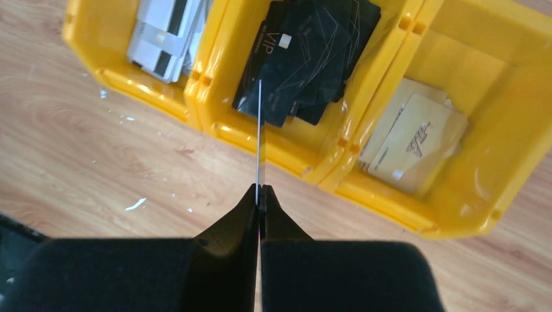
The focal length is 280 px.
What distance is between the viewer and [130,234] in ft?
1.172

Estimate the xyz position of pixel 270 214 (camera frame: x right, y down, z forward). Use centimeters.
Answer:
(-0.1, 2.1, 9.9)

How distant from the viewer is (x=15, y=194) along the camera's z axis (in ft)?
1.227

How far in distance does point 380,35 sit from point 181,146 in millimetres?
227

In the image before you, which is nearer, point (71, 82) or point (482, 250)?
point (482, 250)

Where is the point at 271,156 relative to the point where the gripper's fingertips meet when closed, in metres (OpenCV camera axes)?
(0.004, -0.018, 0.104)

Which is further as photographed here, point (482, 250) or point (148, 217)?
point (148, 217)

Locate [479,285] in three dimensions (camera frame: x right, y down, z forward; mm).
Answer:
(219, 139, 295)

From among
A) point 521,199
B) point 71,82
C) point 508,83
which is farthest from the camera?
point 71,82

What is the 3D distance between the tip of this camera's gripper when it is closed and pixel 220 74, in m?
0.110

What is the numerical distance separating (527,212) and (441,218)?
0.102m

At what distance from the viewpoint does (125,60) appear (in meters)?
0.283

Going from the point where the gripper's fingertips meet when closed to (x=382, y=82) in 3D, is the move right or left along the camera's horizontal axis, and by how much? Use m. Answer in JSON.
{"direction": "right", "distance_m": 0.080}

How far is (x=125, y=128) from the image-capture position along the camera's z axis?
32.1cm

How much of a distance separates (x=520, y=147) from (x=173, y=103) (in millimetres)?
278

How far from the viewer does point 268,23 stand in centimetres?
25.1

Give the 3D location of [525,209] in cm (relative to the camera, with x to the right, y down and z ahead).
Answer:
(24.4, 5.3, 26.8)

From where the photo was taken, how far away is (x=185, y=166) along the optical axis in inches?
12.58

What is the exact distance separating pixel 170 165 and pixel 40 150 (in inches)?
7.04

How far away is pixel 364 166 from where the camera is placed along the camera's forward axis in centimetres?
27.5

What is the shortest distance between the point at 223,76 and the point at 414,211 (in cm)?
20.0

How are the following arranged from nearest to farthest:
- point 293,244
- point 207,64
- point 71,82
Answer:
1. point 293,244
2. point 207,64
3. point 71,82

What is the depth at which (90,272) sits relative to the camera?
3.2 centimetres

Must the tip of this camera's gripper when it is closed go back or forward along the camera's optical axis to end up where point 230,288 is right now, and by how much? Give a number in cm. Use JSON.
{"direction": "back", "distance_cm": 9.4}

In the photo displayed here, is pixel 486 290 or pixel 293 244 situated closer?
pixel 293 244

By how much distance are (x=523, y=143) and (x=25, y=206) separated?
55.0 cm

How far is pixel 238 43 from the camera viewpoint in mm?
219
